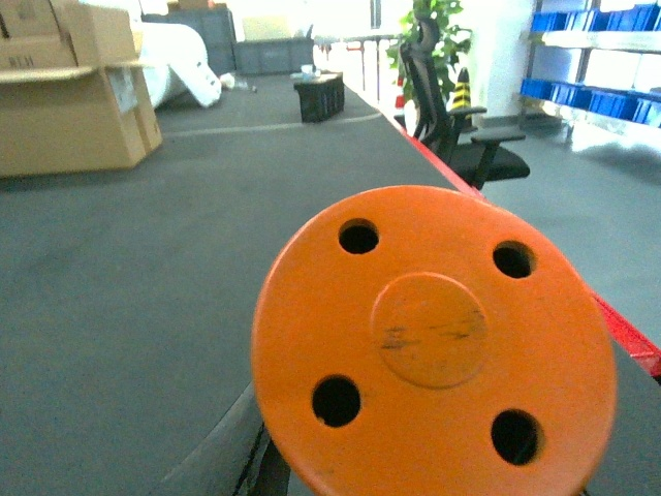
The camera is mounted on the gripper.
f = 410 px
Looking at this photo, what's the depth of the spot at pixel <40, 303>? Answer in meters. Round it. 0.58
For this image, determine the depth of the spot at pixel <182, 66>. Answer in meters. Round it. 1.76
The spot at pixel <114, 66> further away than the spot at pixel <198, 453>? Yes.
